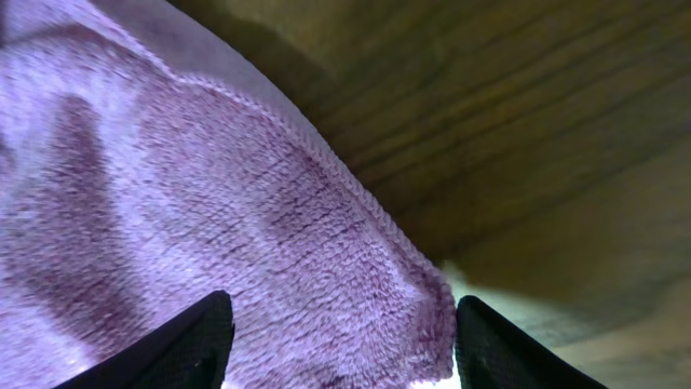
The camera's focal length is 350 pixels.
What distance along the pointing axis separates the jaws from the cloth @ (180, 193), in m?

0.040 metres

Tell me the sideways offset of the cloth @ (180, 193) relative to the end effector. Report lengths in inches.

Left: 2.2 inches

